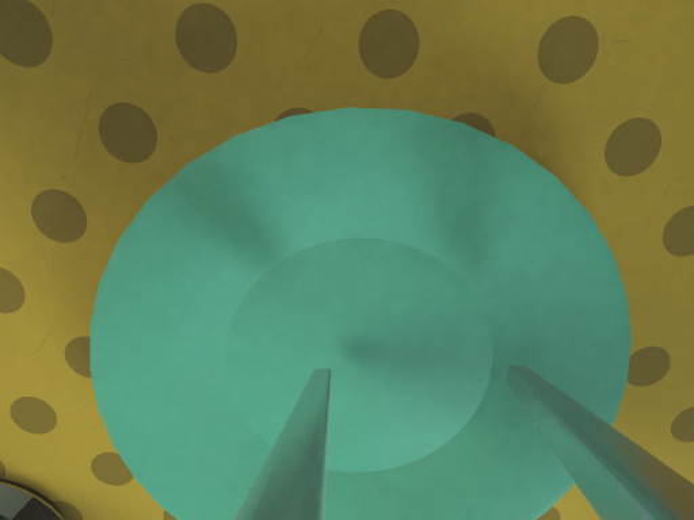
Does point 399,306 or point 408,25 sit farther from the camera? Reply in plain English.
In this photo, of point 399,306 and point 408,25, the more distant one is point 399,306.
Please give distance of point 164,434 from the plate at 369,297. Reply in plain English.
The segment joining point 164,434 and the plate at 369,297 has a length of 10 cm.
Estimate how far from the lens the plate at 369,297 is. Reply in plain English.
Seen from the camera, the plate at 369,297 lies at a depth of 13 cm.
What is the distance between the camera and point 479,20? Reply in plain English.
Along the camera's viewing axis, point 479,20 is 11 cm out.
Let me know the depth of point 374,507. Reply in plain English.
Relative to the camera, point 374,507 sits at a depth of 15 cm.
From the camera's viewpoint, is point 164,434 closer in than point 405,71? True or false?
false
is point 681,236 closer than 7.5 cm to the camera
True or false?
false
